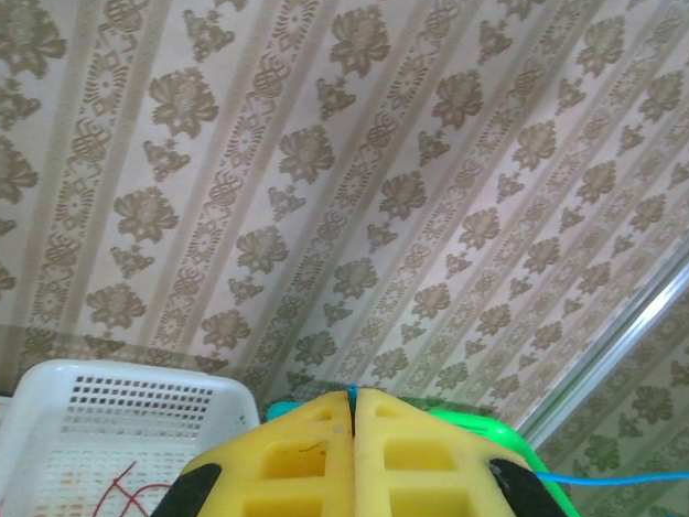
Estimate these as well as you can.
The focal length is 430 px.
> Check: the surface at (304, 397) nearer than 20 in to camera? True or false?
False.
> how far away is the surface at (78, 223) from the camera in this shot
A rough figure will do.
47 cm.
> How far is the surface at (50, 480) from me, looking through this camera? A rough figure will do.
48 cm.
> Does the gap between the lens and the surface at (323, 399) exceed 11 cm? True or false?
False.
